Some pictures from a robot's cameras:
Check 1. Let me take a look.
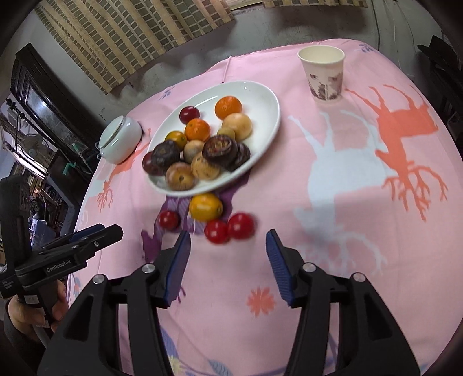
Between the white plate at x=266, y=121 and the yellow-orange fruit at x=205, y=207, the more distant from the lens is the white plate.
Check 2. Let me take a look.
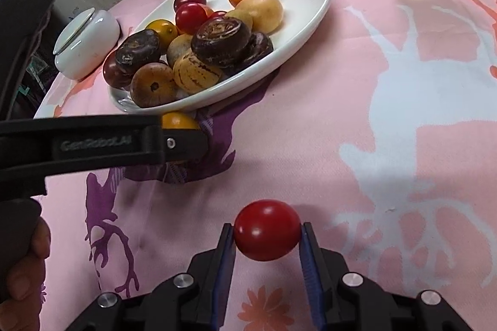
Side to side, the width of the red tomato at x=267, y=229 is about 0.030 meters.
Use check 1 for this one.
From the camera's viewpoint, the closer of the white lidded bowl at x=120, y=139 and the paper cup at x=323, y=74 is the paper cup.
